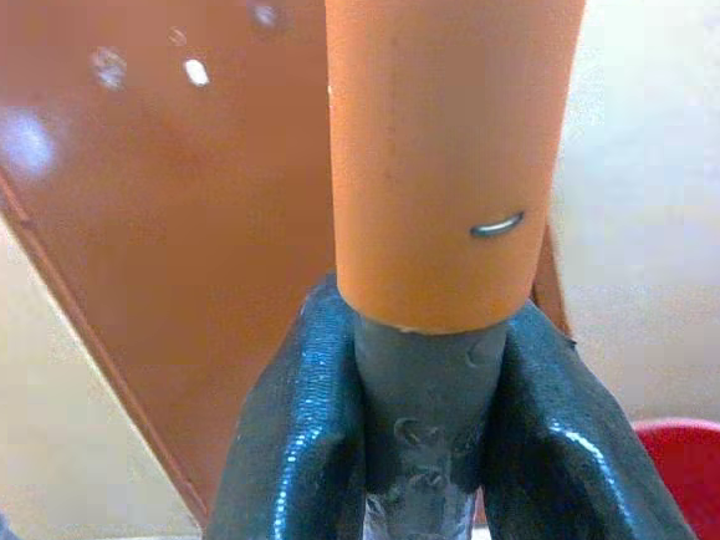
How much more remote from the camera is the point at [32, 188] than the point at [287, 376], in centimeters? A rough figure will do. Number only.
=> 78
Given the point at [180, 495] and the point at [326, 319], return the one farther from the camera.
=> point at [180, 495]
Distance between the point at [180, 495] and the point at [326, 319] please
Answer in centimeters. A rough figure will do. Number only.
=> 118
The point at [606, 402] or the point at [8, 273]: which one is farther away from the camera?
=> point at [8, 273]
